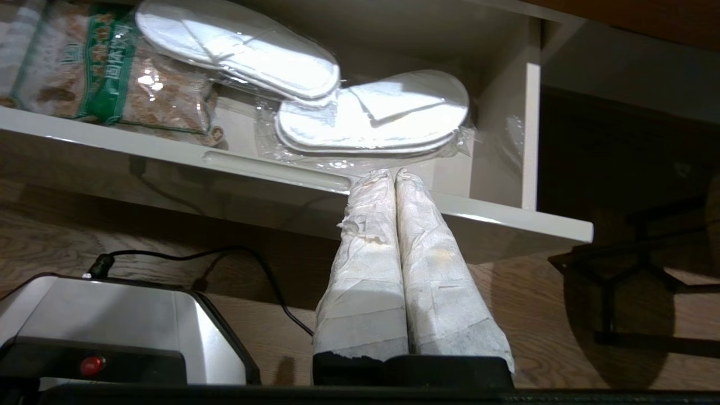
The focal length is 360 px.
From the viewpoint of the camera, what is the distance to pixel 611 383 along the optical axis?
0.927m

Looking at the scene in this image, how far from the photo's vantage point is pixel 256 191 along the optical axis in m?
0.331

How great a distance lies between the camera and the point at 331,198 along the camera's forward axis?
32.7 cm

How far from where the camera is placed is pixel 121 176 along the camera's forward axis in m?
0.356

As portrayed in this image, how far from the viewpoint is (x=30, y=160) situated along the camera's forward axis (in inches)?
13.86
